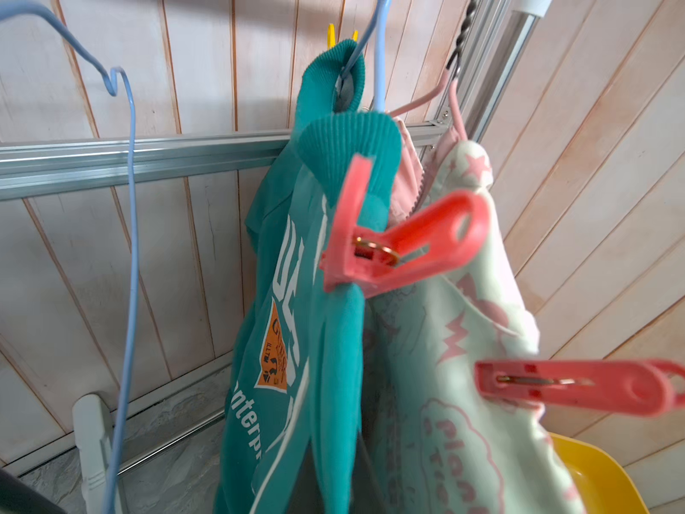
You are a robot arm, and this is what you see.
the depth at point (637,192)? It's roughly 437 millimetres from the lens.
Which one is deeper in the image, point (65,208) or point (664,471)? Point (664,471) is further away.
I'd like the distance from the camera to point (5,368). Around 313 millimetres.
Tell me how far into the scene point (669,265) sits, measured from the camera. Around 432 millimetres.
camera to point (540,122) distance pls Depth: 492 millimetres.
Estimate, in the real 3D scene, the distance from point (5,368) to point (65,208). Close to 201 millimetres.
